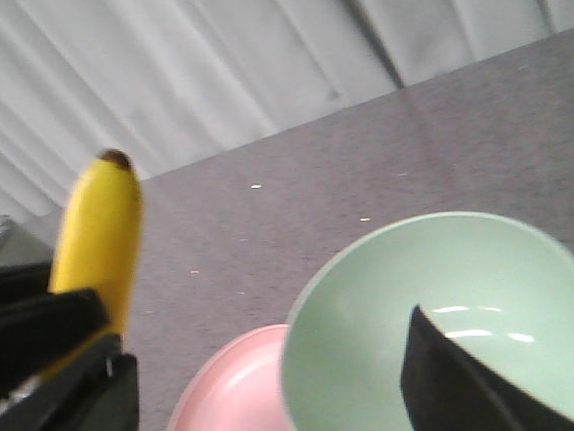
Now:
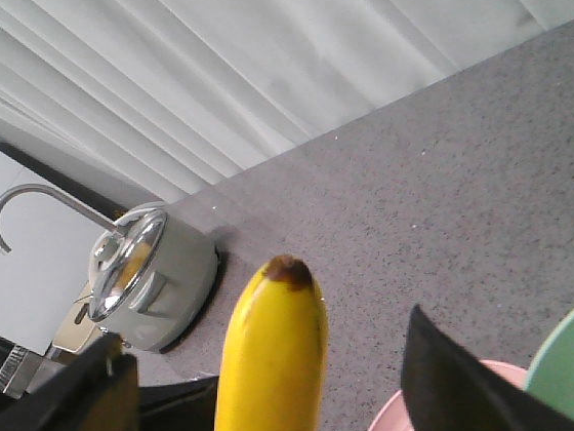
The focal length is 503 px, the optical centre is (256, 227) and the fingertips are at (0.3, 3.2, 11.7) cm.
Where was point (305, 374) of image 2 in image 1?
[124, 230]
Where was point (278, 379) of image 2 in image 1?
[103, 231]
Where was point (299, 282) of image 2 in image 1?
[123, 164]
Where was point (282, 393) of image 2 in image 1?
[106, 242]
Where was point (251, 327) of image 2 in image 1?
[87, 189]
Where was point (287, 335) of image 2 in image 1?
[112, 199]
